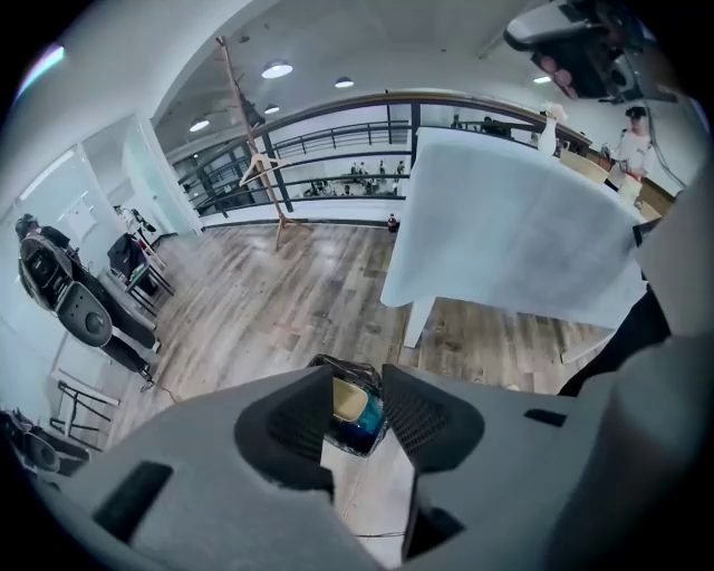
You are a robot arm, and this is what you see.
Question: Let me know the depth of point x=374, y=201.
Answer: Roughly 1581mm from the viewpoint.

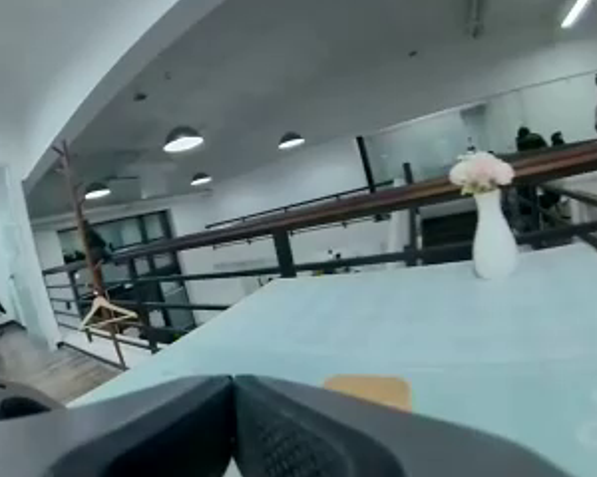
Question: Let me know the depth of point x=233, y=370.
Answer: Roughly 533mm from the viewpoint.

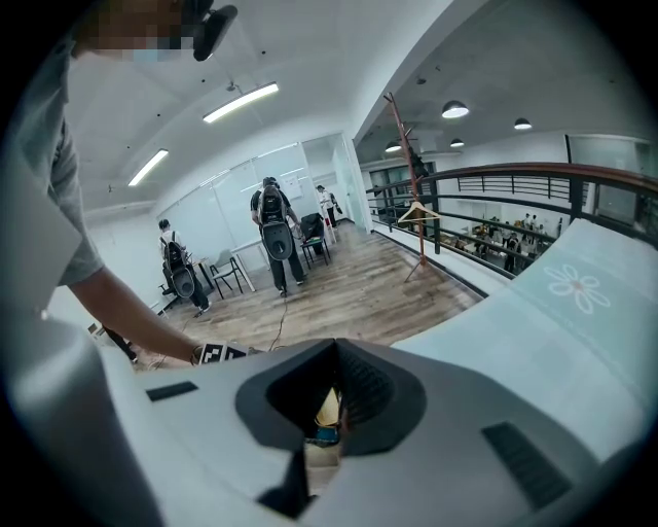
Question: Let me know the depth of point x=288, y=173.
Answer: Roughly 2846mm from the viewpoint.

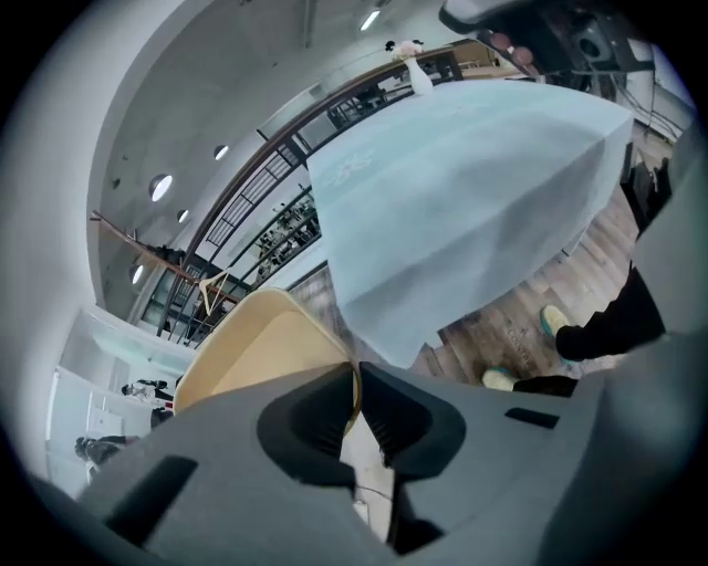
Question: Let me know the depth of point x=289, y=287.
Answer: Roughly 1568mm from the viewpoint.

